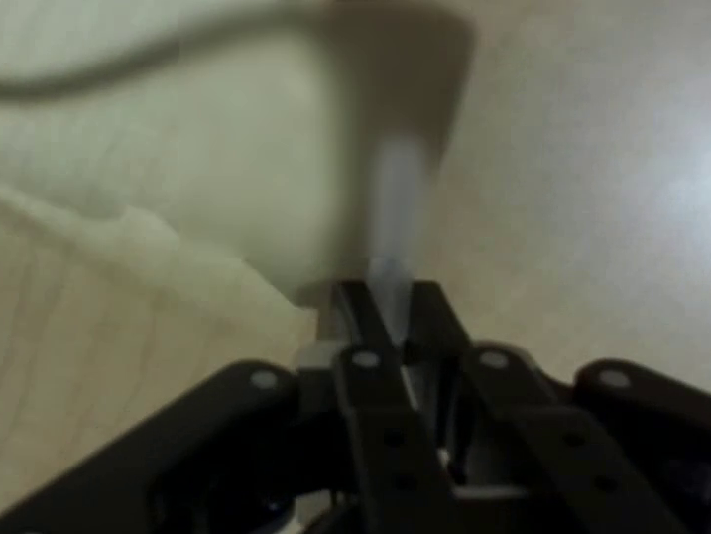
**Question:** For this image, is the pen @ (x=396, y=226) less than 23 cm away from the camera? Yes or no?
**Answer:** Yes

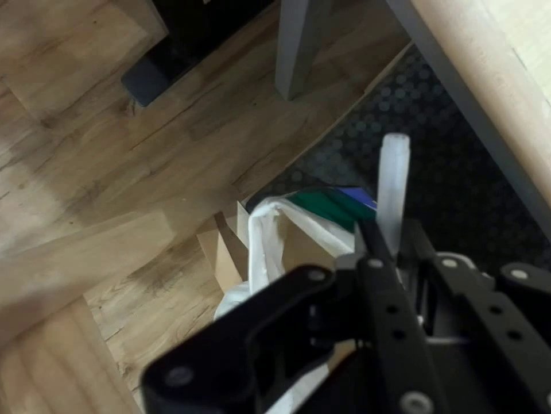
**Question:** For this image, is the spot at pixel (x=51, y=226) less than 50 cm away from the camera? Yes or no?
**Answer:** No

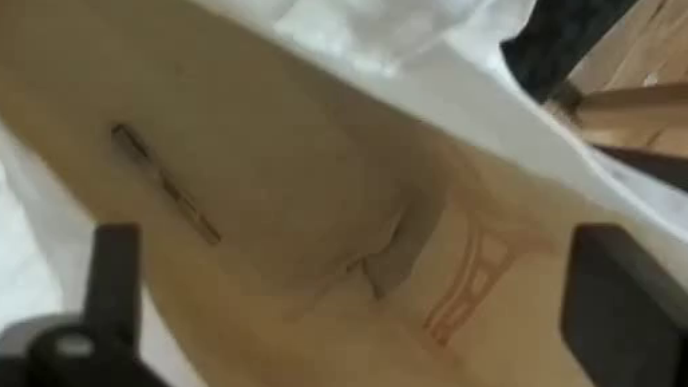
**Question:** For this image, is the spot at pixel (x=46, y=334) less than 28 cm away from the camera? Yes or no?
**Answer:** Yes

